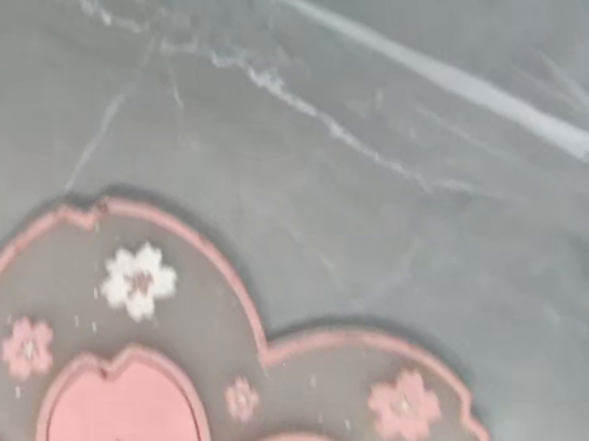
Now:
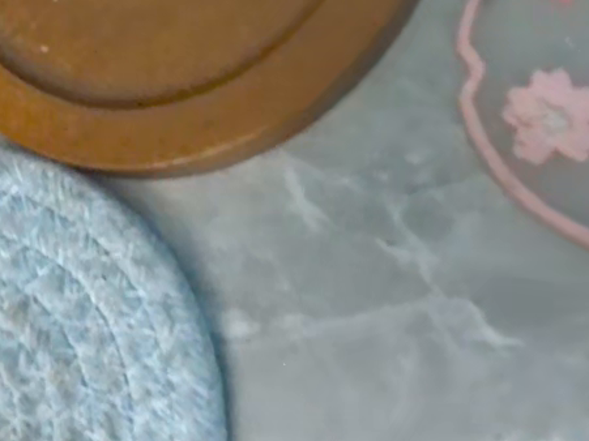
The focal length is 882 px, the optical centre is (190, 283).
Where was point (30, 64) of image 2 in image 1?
out of view
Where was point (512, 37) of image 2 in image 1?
out of view
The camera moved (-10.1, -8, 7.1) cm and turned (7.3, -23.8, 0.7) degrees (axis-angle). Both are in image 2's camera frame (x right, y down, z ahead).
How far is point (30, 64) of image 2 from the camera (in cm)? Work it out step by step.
Same point in image 1: out of view, so can't triangulate
Depth ~ 16.7 cm
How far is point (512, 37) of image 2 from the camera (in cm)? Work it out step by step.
Same point in image 1: out of view, so can't triangulate
Depth ~ 14.5 cm
